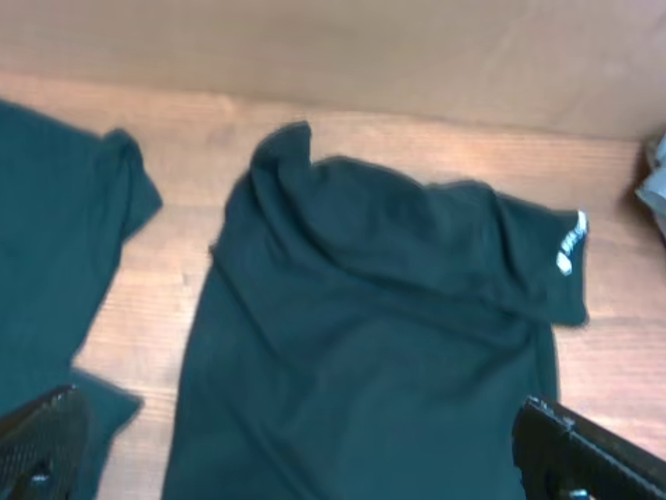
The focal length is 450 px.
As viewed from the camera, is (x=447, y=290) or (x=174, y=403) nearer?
(x=174, y=403)

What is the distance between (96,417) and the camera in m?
0.429

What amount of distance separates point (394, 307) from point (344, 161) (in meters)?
0.183

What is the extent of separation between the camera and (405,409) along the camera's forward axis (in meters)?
0.484

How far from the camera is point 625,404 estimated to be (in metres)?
0.525

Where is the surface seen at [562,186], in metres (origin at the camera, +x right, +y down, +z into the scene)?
(0.305, -0.084, 0.619)

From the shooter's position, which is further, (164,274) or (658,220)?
(658,220)

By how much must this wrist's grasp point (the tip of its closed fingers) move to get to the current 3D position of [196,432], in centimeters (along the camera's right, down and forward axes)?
(-13.0, 14.9, 34.8)

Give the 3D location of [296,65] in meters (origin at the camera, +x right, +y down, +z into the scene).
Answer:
(-0.044, -0.217, 0.529)

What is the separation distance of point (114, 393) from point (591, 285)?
22.22 inches

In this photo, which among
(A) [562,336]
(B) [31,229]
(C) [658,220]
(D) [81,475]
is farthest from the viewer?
(C) [658,220]

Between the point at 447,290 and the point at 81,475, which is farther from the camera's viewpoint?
the point at 447,290

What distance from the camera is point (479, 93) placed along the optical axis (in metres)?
0.569

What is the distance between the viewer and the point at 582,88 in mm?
553

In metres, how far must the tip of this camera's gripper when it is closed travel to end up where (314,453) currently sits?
0.399

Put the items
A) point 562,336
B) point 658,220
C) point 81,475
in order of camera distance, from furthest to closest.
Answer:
point 658,220, point 562,336, point 81,475

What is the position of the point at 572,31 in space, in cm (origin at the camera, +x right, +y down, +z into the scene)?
(24.2, -22.2, 47.0)

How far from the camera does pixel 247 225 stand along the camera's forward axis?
0.521 metres

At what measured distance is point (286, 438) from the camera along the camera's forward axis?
1.493 ft

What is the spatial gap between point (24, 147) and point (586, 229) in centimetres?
69.9

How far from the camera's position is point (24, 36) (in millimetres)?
493

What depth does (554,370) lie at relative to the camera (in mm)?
524

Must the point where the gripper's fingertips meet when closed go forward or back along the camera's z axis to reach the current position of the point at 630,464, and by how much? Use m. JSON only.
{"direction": "back", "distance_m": 0.028}

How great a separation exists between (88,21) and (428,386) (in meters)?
0.541

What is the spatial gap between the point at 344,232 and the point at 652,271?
1.321 feet

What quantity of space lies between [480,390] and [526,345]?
0.080 metres

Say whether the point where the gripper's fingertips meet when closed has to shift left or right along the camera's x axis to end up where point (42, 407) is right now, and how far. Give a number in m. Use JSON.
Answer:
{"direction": "left", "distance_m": 0.044}
